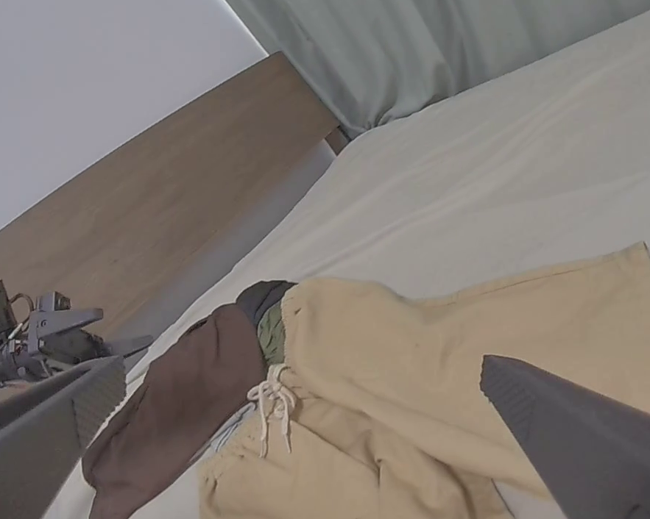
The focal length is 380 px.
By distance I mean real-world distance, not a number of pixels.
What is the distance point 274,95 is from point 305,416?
117.8cm

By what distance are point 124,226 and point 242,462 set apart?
2.560 feet

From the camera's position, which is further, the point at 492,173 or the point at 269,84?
the point at 269,84

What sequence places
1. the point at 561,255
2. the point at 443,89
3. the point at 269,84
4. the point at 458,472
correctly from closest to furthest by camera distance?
the point at 458,472 < the point at 561,255 < the point at 443,89 < the point at 269,84

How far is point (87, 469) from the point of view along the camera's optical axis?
0.559 meters

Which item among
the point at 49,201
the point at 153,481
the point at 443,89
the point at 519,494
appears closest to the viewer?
the point at 519,494

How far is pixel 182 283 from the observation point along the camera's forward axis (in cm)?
107.3

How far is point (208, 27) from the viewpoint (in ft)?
4.171

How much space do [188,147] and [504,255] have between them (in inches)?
38.84

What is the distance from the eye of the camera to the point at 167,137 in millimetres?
1075

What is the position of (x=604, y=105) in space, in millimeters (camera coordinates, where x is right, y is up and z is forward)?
(473, 230, 520)

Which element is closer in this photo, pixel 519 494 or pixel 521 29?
pixel 519 494

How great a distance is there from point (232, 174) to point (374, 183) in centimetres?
49.8

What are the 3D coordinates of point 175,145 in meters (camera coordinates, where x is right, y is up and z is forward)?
(-0.462, 0.340, 1.087)

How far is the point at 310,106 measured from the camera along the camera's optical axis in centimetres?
140.3

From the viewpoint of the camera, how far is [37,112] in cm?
92.4

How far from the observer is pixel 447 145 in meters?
0.840

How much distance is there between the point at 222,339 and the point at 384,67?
104.2 cm

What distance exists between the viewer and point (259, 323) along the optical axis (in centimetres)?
64.4

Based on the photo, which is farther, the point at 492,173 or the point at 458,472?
the point at 492,173

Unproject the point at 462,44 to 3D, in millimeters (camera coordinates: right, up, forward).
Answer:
(439, 641, 1019)

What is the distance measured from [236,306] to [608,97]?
0.767 m

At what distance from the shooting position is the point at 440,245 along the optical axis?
0.562 meters
